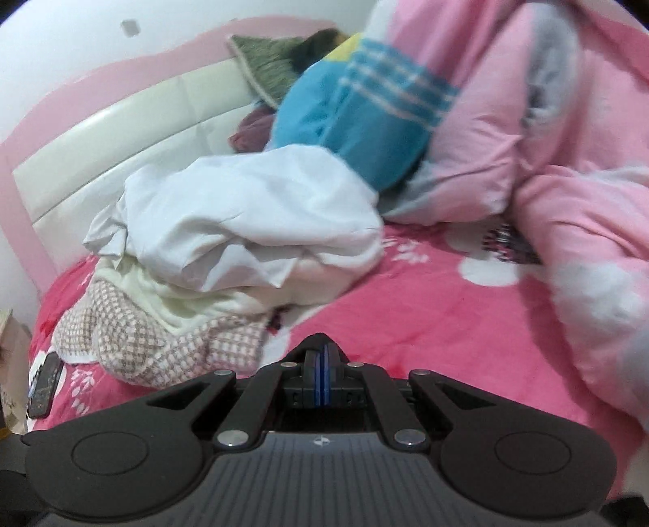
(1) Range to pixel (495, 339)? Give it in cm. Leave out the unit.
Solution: 29
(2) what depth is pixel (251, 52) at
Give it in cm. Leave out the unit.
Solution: 78
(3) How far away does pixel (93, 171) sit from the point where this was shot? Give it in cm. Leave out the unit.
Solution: 69
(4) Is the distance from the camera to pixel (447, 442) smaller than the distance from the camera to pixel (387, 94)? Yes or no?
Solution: yes
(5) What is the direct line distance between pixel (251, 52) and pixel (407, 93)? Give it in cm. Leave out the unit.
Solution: 79
